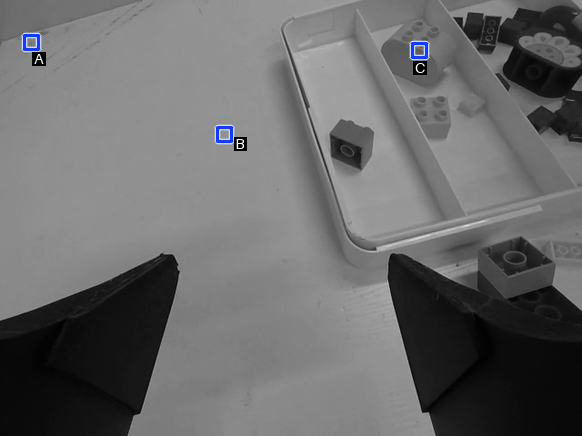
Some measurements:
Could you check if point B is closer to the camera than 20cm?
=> no
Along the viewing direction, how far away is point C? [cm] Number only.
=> 31.9
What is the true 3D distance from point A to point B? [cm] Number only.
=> 35.3
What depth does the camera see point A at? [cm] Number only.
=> 48.3
